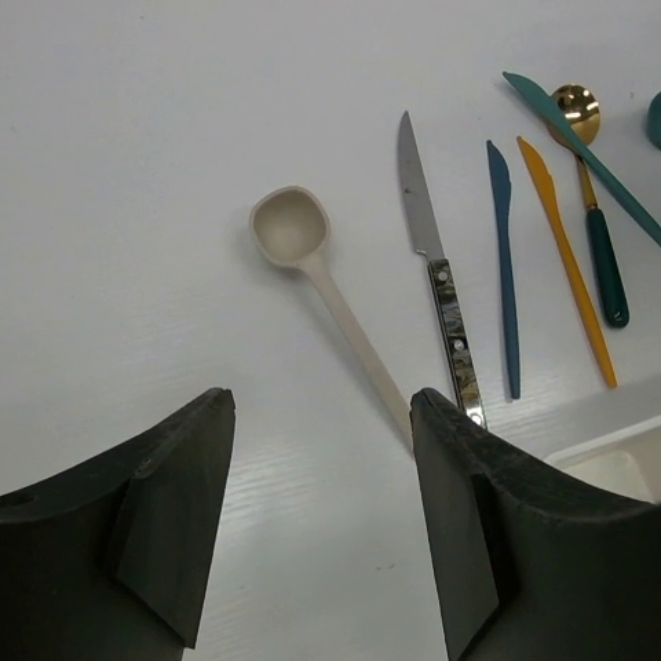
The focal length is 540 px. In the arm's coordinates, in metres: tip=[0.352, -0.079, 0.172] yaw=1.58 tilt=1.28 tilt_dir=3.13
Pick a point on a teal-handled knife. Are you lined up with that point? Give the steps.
Teal-handled knife: at (534, 95)
Where the gripper would land if lowered straight down: (314, 477)
Gap right in the picture ≈ 0.157 m
Gap up in the picture ≈ 0.269 m
Picture right, in the arm's axes = (cos(yaw), sin(yaw)) = (cos(1.58), sin(1.58)) = (-0.009, 1.000)
Picture up, in the arm's axes = (-sin(yaw), cos(yaw)) = (-1.000, -0.009)
Move = gap right × picture right + gap up × picture up = 0.157 × (-0.009, 1.000) + 0.269 × (-1.000, -0.009) = (-0.270, 0.155) m
Goal = tip + move = (0.352, -0.079) + (-0.270, 0.155) = (0.082, 0.076) m
Length of the move = √((-0.270)² + 0.155²) = 0.311 m
Lined up (within 0.02 m)? 0.311 ≥ 0.02, so no
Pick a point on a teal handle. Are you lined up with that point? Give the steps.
Teal handle: at (613, 302)
Where the gripper would land if lowered straight down: (314, 477)
Gap right in the picture ≈ 0.189 m
Gap up in the picture ≈ 0.106 m
Picture right, in the arm's axes = (cos(yaw), sin(yaw)) = (cos(1.58), sin(1.58)) = (-0.009, 1.000)
Picture up, in the arm's axes = (-sin(yaw), cos(yaw)) = (-1.000, -0.009)
Move = gap right × picture right + gap up × picture up = 0.189 × (-0.009, 1.000) + 0.106 × (-1.000, -0.009) = (-0.108, 0.188) m
Goal = tip + move = (0.352, -0.079) + (-0.108, 0.188) = (0.244, 0.109) m
Length of the move = √((-0.108)² + 0.188²) = 0.217 m
Lined up (within 0.02 m)? 0.217 ≥ 0.02, so no
